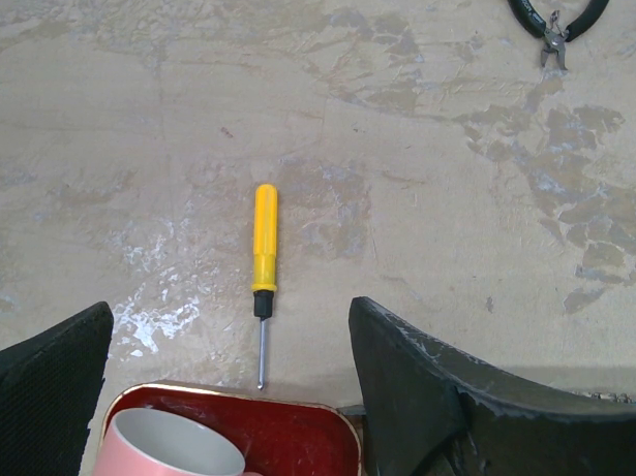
For a grab at the centre of this view, which way would the grab be too far relative to the salmon pink mug, right or left?
(A) right (B) left
=> A
Does the right half of the photo contain more or less of the salmon pink mug than the left half?
(A) less (B) more
=> A
